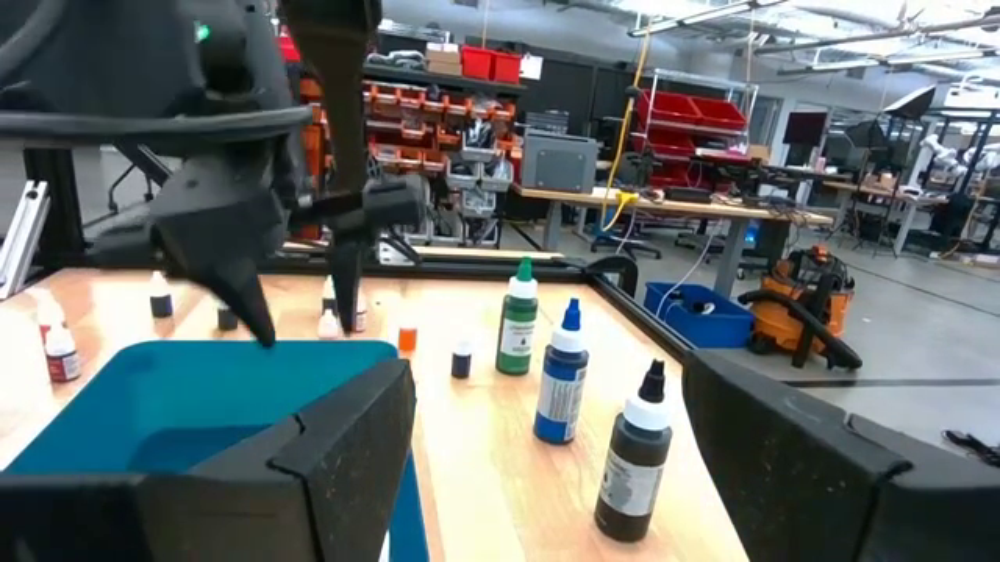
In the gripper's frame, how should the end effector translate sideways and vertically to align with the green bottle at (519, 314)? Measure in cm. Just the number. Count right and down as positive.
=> 0.6, 14.2
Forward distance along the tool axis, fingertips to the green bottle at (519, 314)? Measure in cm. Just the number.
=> 34.8
